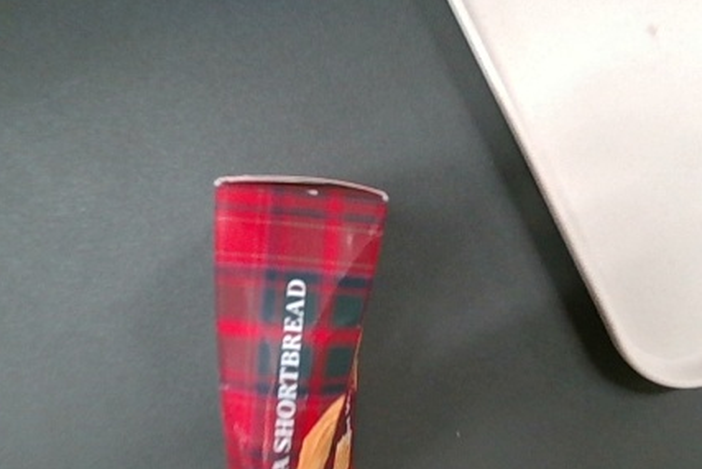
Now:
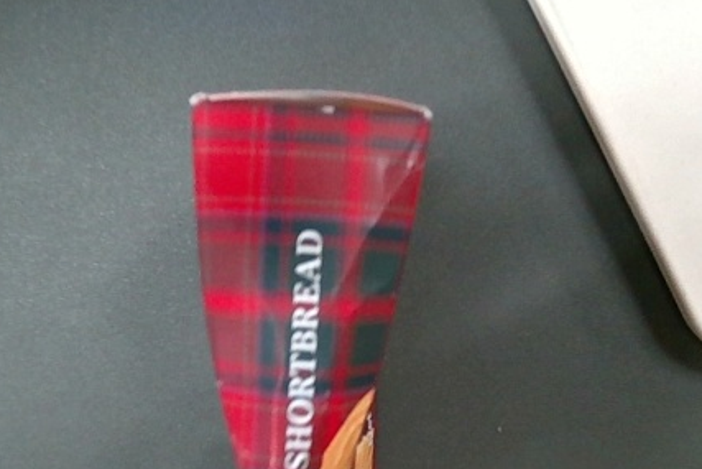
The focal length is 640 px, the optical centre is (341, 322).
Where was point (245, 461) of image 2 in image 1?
[244, 443]
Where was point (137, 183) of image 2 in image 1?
[158, 220]
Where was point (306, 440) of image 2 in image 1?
[289, 429]
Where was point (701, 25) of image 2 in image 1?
[630, 102]
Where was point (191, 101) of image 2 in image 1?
[206, 153]
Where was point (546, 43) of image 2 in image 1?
[502, 113]
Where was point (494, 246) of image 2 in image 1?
[456, 279]
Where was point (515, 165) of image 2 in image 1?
[475, 213]
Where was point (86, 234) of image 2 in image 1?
[114, 261]
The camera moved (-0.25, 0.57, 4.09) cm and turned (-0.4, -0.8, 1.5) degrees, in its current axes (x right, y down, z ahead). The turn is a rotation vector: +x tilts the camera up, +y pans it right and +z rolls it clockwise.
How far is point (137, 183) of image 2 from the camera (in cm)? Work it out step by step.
Same point in image 1: (158, 220)
Lens distortion: small
With the camera's turn undone = (158, 220) rotated by (0.4, 0.8, -1.5) degrees = (165, 221)
Disparity in y = 221 − 183 = 38 px
Pixels from centre = 221 − 322 = -101 px
Depth = (focal length × move down − pixels from centre × move ahead) ÷ disparity = (640 × 0.57 − (-101) × 4.09) ÷ 38 = (364.8 − (-413.09)) ÷ 38 = 777.89 ÷ 38 = 20.5 cm
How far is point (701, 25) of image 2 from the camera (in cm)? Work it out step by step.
Same point in image 1: (630, 102)
Lens distortion: small
With the camera's turn undone = (630, 102) rotated by (0.4, 0.8, -1.5) degrees = (636, 88)
Disparity in x = 636 − 701 = -65 px
Pixels from centre = 636 − 341 = 295 px
Depth = (focal length × move right − pixels from centre × move ahead) ÷ disparity = (640 × (-0.25) − 295 × 4.09) ÷ (-65) = (-160 − 1206.55) ÷ (-65) = -1366.55 ÷ (-65) = 21.0 cm
